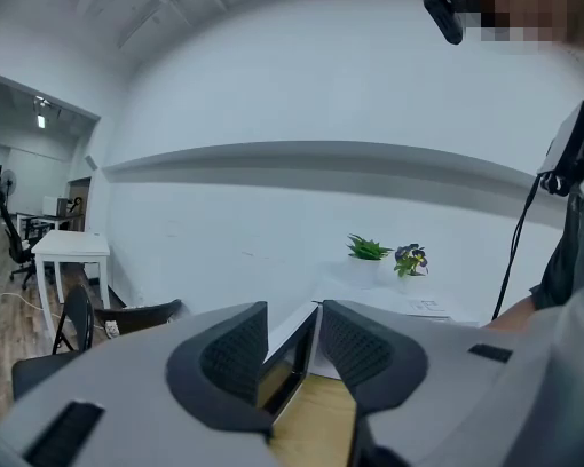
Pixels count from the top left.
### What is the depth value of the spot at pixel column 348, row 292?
approximately 504mm

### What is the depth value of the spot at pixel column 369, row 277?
approximately 512mm

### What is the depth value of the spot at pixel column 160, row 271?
approximately 1106mm

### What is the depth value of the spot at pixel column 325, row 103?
approximately 551mm

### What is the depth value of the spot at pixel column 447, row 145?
approximately 415mm

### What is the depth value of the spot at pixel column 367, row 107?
approximately 501mm

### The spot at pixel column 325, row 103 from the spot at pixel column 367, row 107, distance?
approximately 158mm

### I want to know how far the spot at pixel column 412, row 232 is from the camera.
approximately 609mm

